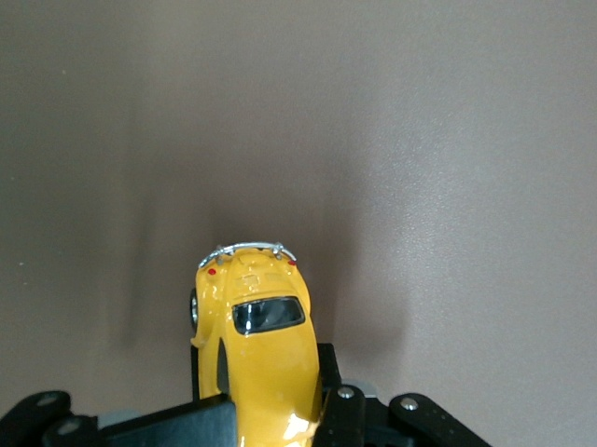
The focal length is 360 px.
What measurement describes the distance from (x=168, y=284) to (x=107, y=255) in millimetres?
32

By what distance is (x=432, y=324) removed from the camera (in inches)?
6.27

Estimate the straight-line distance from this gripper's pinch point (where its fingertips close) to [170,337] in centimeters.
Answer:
5.3

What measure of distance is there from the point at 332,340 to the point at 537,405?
3.70 inches

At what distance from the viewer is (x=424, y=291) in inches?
6.25

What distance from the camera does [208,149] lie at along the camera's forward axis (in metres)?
0.163

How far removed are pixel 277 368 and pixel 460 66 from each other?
0.141 meters

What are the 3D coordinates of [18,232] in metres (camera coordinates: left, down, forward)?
(0.137, 0.002, 0.173)

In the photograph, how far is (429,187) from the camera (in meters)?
0.156

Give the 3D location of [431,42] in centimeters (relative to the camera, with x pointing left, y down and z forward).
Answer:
(-5.5, -7.8, 15.1)

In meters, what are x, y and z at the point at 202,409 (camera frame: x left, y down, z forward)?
(0.030, 0.056, 0.110)

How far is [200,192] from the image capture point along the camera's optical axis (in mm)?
164

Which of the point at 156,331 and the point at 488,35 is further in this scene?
the point at 156,331

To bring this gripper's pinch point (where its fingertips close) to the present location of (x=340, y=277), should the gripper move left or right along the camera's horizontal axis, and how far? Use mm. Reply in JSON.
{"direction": "right", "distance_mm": 28}

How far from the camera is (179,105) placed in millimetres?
163

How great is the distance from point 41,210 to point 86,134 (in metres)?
0.043

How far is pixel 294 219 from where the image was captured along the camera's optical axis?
0.530 feet

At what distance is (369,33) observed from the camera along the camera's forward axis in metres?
0.153

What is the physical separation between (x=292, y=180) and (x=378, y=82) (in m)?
0.056

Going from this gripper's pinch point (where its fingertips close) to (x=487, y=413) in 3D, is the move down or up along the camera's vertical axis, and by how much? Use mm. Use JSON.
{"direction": "down", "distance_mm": 21}

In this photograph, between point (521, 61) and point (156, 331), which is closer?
point (521, 61)

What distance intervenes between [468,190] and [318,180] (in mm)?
65

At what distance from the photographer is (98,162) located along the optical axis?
16.8 cm

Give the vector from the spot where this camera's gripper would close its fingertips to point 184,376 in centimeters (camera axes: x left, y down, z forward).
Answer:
(4.5, 0.9, 0.6)
